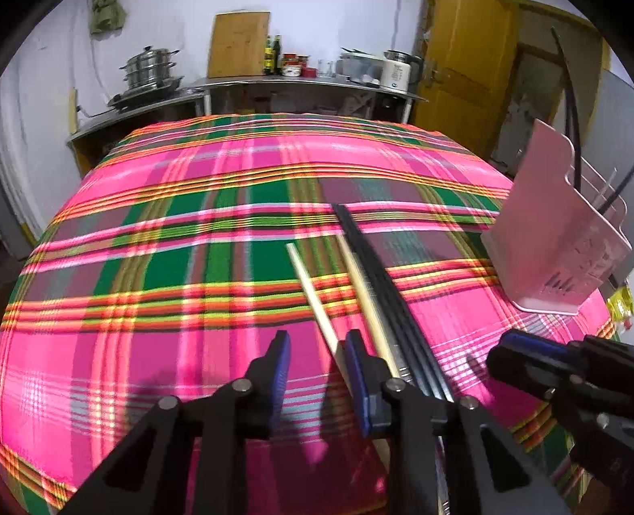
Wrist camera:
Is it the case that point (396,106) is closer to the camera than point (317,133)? No
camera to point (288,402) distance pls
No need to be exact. 10 centimeters
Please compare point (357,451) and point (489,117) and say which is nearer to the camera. Point (357,451)
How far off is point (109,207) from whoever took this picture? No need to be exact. 19 centimeters
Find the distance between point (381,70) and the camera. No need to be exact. 106 centimeters
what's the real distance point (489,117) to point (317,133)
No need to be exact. 186 centimeters
